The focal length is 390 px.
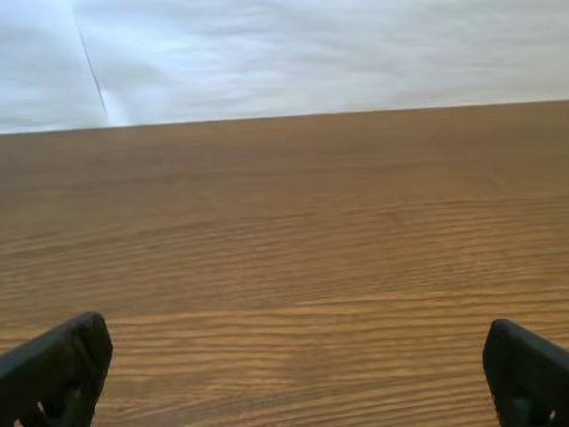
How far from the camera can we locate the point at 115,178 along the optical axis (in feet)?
1.611

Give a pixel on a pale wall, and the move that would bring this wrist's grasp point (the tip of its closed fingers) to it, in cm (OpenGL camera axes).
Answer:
[332, 53], offset (6.9, 26.9, -47.8)

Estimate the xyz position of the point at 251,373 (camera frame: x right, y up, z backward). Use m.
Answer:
(-0.023, -0.112, -0.271)

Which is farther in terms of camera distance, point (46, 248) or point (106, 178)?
point (106, 178)

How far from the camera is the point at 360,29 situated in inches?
21.95

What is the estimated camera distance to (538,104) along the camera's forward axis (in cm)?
63.2

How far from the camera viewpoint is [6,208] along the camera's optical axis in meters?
0.447

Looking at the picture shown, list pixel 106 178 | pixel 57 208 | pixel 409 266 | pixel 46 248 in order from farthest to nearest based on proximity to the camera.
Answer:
pixel 106 178
pixel 57 208
pixel 46 248
pixel 409 266

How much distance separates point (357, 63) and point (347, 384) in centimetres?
48.0

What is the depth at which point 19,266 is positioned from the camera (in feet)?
1.211

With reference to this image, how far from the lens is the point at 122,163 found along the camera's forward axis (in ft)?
1.711

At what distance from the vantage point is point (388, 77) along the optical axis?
1.979 ft

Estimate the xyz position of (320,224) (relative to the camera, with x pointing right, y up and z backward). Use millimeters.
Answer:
(38, -12, -400)

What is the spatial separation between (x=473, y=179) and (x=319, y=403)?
33.4 centimetres

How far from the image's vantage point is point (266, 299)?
0.324 m

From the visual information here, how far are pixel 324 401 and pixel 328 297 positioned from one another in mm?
89

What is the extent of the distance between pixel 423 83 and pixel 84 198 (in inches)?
20.30

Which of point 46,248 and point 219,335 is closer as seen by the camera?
point 219,335
